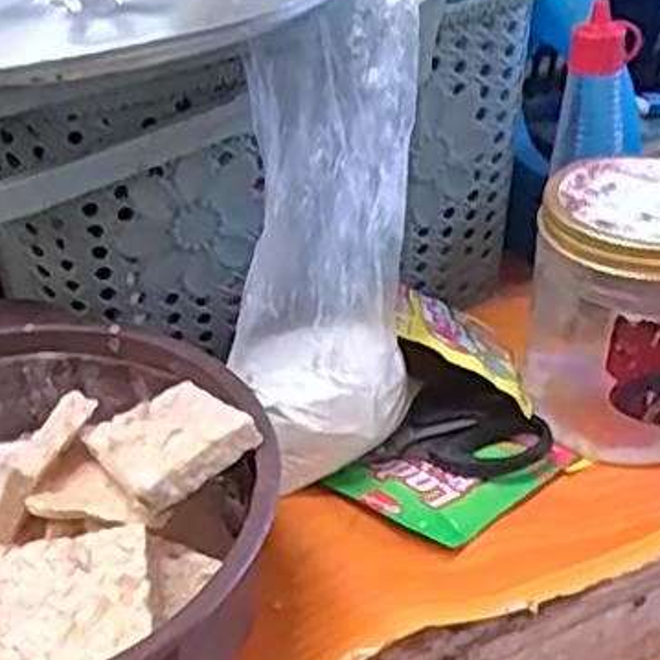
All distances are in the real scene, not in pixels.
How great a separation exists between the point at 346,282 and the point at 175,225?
96mm

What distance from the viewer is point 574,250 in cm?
44.9

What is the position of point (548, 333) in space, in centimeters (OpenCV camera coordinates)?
(9.6, 0.2, 48.1)

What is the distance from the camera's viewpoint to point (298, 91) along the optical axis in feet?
1.438

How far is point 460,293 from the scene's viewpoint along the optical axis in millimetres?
613

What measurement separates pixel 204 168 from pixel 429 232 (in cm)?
15.0

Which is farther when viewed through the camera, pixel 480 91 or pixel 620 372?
pixel 480 91

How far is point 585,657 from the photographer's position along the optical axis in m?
0.461

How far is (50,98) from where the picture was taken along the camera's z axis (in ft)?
1.358

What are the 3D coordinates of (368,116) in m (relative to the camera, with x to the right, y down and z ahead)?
(0.015, -0.086, 0.432)

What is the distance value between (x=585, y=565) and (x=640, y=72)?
0.593 metres

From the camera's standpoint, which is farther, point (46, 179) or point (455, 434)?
point (455, 434)

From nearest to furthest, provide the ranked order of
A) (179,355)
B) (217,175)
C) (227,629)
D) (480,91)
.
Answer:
(227,629) → (179,355) → (217,175) → (480,91)

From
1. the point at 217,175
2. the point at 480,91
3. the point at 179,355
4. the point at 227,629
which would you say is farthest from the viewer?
the point at 480,91

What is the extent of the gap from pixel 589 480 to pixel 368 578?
118 millimetres

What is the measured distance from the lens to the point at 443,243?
1.910 ft

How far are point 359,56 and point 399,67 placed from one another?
0.061 ft

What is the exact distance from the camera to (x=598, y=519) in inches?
18.12

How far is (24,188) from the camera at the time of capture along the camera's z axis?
17.12 inches

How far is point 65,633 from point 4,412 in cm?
14.6

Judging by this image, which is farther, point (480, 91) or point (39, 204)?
point (480, 91)

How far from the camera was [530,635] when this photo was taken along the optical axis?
0.438 m

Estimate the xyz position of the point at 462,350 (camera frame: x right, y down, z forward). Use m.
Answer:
(0.059, 0.009, 0.487)
